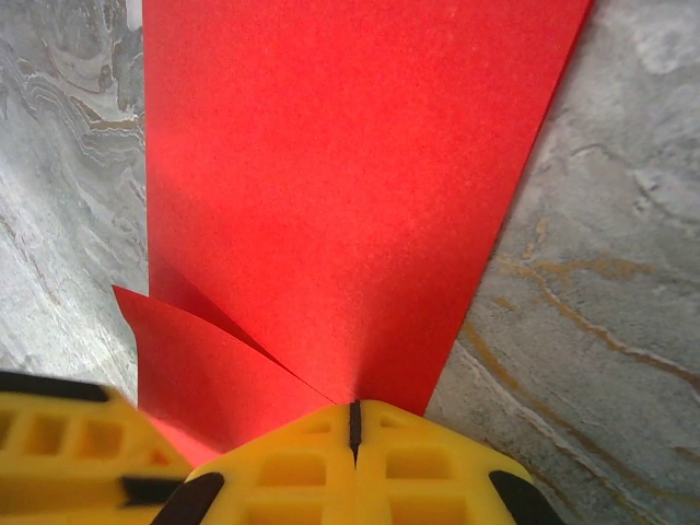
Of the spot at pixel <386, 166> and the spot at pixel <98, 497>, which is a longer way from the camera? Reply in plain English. That would be the spot at pixel <98, 497>.
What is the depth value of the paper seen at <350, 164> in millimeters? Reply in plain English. Its depth is about 80 mm.
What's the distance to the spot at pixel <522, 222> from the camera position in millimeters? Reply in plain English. 64 mm, roughly.
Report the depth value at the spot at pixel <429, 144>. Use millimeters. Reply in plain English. Close to 70 mm.
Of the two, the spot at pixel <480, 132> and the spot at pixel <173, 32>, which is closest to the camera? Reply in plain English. The spot at pixel <480, 132>, I think.
